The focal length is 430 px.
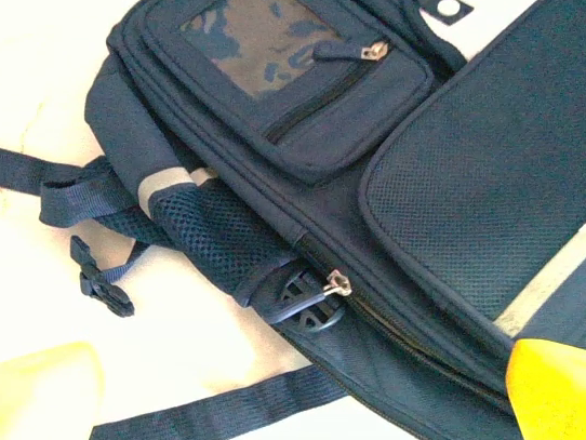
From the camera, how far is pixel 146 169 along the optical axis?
229 mm

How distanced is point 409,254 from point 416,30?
0.147 metres

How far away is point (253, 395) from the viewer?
247 mm

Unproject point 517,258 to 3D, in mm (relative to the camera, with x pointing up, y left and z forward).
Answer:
(-18, -101, 191)

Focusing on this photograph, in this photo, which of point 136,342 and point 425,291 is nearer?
point 425,291

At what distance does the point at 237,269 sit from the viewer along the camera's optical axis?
0.700 feet

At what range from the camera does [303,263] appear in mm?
221

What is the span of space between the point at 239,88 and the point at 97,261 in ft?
0.458

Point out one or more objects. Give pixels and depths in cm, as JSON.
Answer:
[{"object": "strap", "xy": [210, 424], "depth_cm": 23.9}]

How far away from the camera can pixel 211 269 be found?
0.214 metres

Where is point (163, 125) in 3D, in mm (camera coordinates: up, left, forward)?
(57, 78, 257)

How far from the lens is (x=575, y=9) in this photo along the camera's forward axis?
235mm

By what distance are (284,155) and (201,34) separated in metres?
0.108

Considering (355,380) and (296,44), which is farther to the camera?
(296,44)

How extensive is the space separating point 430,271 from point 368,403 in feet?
0.241

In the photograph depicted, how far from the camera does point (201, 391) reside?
0.815 ft

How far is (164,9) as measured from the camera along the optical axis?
27.3 cm
